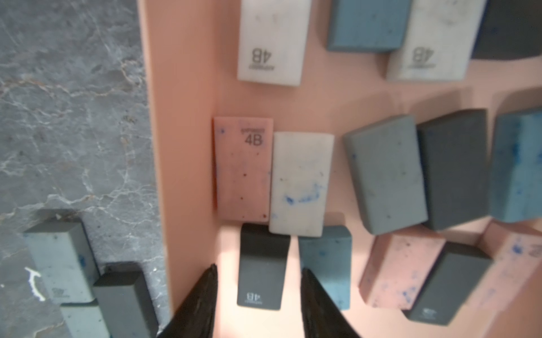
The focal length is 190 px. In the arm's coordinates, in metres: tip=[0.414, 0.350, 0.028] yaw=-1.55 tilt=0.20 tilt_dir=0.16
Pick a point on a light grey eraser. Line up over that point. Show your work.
Light grey eraser: at (57, 242)
Spot straight below the gripper: (262, 277)
Error right in the image ≈ -0.113 m
Error up in the image ≈ 0.010 m
Image right, in the arm's axes = (cos(yaw), sin(yaw)) = (cos(-1.55), sin(-1.55)) = (0.021, -1.000)
Image up, in the arm's axes = (-sin(yaw), cos(yaw)) = (1.000, 0.021)
Move = error right × image right + error up × image up = -0.113 × (0.021, -1.000) + 0.010 × (1.000, 0.021) = (0.008, 0.113) m
Target = tip + move = (0.414, 0.350) + (0.008, 0.113) = (0.422, 0.463) m
Length of the move = √(0.008² + 0.113²) = 0.113 m
Lined up to begin with (within 0.02 m)? 0.113 ≥ 0.02, so no
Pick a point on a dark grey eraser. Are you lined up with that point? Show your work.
Dark grey eraser: at (121, 291)
Spot straight below the gripper: (262, 277)
Error right in the image ≈ -0.082 m
Error up in the image ≈ -0.019 m
Image right, in the arm's axes = (cos(yaw), sin(yaw)) = (cos(-1.55), sin(-1.55)) = (0.021, -1.000)
Image up, in the arm's axes = (-sin(yaw), cos(yaw)) = (1.000, 0.021)
Move = error right × image right + error up × image up = -0.082 × (0.021, -1.000) + (-0.019) × (1.000, 0.021) = (-0.021, 0.082) m
Target = tip + move = (0.414, 0.350) + (-0.021, 0.082) = (0.393, 0.432) m
Length of the move = √((-0.021)² + 0.082²) = 0.085 m
Lined up (within 0.02 m)? 0.085 ≥ 0.02, so no
